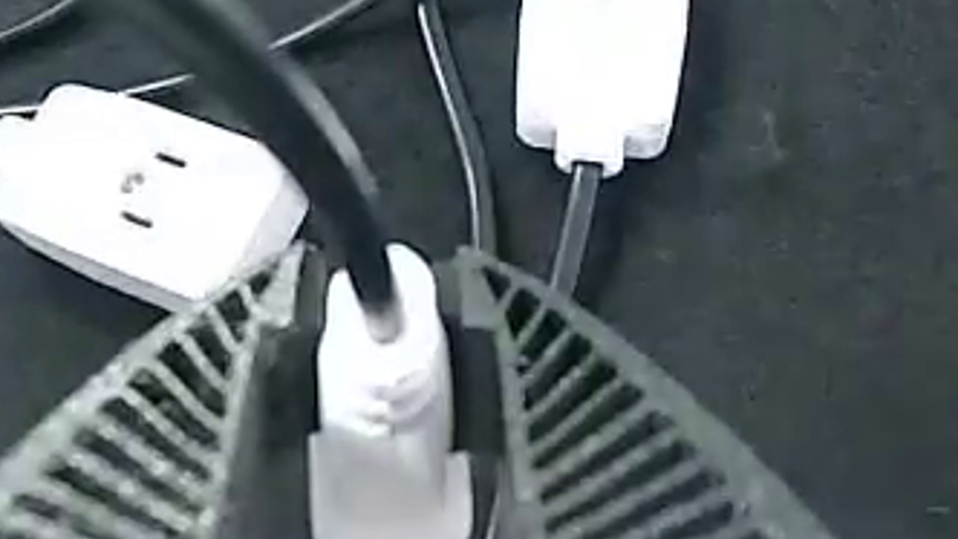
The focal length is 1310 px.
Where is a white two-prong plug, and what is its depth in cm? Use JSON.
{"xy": [376, 428], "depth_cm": 11.8}
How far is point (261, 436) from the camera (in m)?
0.11
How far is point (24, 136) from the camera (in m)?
0.23
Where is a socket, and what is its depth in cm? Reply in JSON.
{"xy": [604, 10], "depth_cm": 23.4}
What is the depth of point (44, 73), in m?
0.26
